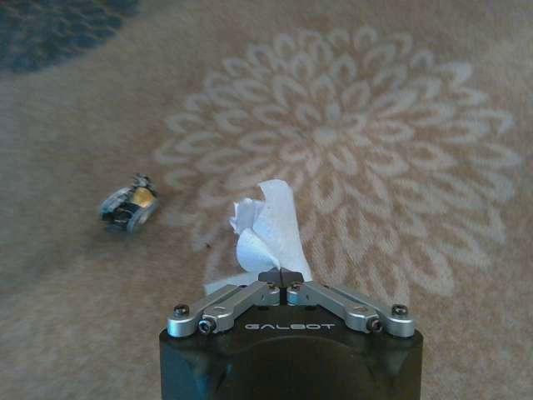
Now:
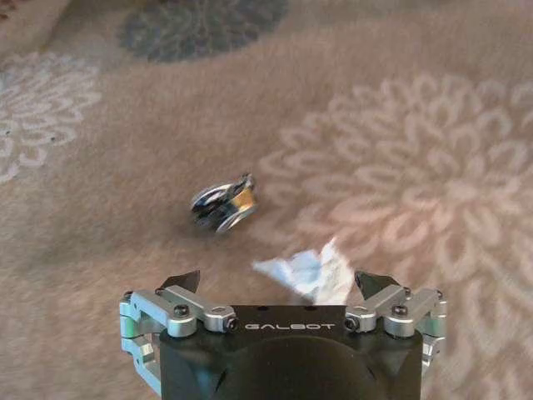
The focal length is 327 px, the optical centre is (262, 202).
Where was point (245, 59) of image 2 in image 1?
[115, 52]
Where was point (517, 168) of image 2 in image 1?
[364, 106]
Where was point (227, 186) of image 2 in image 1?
[128, 188]
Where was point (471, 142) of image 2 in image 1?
[328, 90]
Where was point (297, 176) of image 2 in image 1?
[190, 159]
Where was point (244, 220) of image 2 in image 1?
[153, 213]
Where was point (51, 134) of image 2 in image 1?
out of view
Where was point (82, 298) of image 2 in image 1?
[24, 327]
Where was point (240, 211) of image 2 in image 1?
[144, 208]
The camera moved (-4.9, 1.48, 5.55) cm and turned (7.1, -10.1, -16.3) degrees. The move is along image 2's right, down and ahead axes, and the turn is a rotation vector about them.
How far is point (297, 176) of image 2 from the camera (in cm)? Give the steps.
Same point in image 1: (190, 159)
Lens distortion: small
Without the rotation = (190, 159) rotated by (-7.1, 10.1, 16.3) degrees = (257, 190)
Disparity in x = 257 - 297 = -40 px
Pixels from centre = 257 - 262 = -5 px
Depth = (focal length * move right - pixels from centre * move ahead) / disparity = (327 * (-4.9) - (-5) * 5.55) / (-40) = (-1602.3 - (-27.75)) / (-40) = -1574.55 / (-40) = 39.4 cm
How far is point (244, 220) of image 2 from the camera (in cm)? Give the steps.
Same point in image 1: (153, 213)
Lens distortion: small
Without the rotation = (153, 213) rotated by (-7.1, 10.1, 16.3) degrees = (209, 230)
Disparity in x = 209 - 244 = -35 px
Pixels from centre = 209 - 262 = -53 px
Depth = (focal length * move right - pixels from centre * move ahead) / disparity = (327 * (-4.9) - (-53) * 5.55) / (-35) = (-1602.3 - (-294.15)) / (-35) = -1308.15 / (-35) = 37.4 cm
